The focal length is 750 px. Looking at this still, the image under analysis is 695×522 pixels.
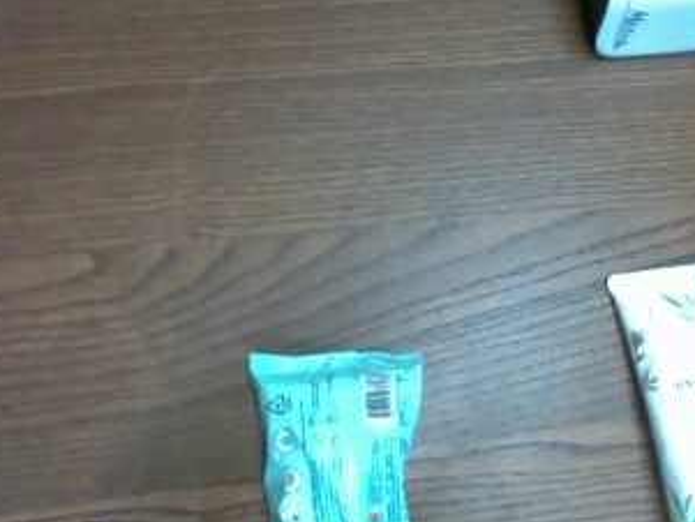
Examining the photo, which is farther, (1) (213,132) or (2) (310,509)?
(1) (213,132)

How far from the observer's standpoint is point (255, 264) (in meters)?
0.409

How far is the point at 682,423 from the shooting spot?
360 millimetres

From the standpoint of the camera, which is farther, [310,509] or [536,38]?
[536,38]

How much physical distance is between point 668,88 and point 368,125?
181 millimetres

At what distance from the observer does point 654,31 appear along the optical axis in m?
0.406

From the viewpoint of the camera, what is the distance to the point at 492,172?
0.418m

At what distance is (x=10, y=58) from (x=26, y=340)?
0.490 ft

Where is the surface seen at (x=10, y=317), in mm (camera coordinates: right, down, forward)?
(-160, 29, 406)

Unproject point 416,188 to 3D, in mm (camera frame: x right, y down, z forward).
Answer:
(40, -40, 416)

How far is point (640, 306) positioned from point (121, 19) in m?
0.322

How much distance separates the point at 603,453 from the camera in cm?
37.8

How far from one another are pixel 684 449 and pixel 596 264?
0.365ft

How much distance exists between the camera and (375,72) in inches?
17.07

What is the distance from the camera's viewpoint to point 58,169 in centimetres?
42.4

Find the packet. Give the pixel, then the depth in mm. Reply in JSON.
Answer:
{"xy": [340, 490], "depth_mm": 356}

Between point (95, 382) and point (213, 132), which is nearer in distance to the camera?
point (95, 382)

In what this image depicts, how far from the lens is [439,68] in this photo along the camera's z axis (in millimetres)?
433
